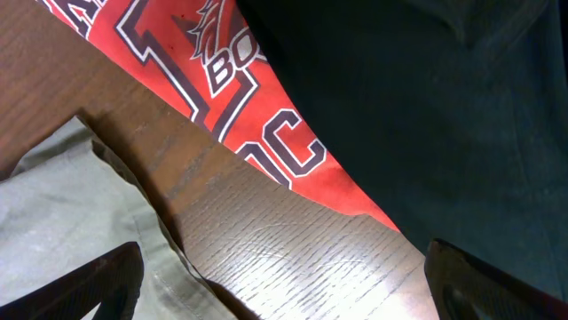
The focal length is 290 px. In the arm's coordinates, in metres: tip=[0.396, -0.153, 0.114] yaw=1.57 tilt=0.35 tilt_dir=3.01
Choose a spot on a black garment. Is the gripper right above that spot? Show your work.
Black garment: at (422, 80)
Where the gripper would land: (274, 191)
Offset right in the picture: about 0.103 m
Offset up in the picture: about 0.081 m
Picture right, in the arm's axes = (cos(yaw), sin(yaw)) = (cos(1.57), sin(1.57)) = (0.001, 1.000)
Picture up, in the arm's axes = (-sin(yaw), cos(yaw)) = (-1.000, 0.001)
Move = offset right * picture right + offset up * picture up = 0.103 * (0.001, 1.000) + 0.081 * (-1.000, 0.001) = (-0.081, 0.103) m
Target = tip + move = (0.396, -0.153) + (-0.081, 0.103) = (0.315, -0.050) m
Distance to move = sqrt((-0.081)^2 + 0.103^2) = 0.131 m
Lined up (within 0.02 m)? 0.131 >= 0.02, so no
